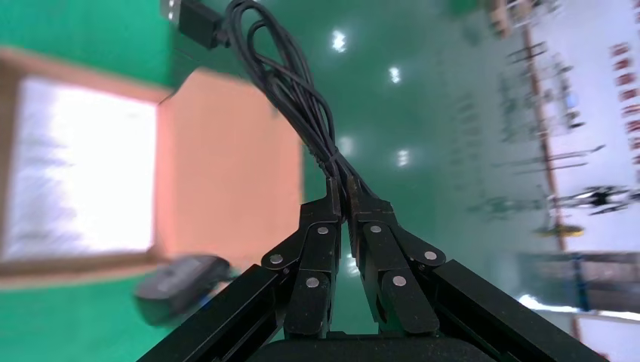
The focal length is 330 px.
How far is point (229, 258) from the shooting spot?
0.47 m

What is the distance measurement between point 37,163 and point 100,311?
19.3 cm

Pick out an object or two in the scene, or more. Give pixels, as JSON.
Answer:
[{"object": "mouse", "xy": [179, 283]}]

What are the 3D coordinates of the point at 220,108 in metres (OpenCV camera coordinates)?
(-0.151, -0.112, 0.485)

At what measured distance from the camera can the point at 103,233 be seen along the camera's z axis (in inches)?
16.29

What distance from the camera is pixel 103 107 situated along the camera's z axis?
1.418 ft

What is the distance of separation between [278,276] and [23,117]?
1.453ft

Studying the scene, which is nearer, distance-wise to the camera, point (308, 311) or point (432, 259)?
point (308, 311)

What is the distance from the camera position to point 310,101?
155 mm

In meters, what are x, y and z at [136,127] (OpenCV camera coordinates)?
(-0.259, -0.081, 0.457)

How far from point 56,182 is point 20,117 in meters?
0.08

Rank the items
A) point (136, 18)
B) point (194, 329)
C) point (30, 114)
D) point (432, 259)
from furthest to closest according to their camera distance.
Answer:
point (136, 18)
point (30, 114)
point (432, 259)
point (194, 329)

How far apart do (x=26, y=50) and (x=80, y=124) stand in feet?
0.32

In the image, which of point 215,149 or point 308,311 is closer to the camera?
point 308,311

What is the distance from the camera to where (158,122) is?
463 mm

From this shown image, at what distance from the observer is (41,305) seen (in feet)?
1.20

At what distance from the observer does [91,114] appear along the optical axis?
0.42 m

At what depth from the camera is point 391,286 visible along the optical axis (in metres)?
0.09
